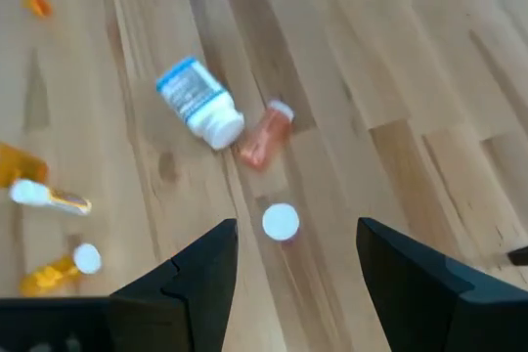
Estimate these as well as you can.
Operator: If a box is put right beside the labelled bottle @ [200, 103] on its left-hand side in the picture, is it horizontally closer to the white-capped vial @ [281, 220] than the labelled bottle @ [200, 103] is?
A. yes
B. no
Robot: B.
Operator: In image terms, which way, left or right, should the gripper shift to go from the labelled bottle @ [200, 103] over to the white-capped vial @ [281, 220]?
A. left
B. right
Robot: B.
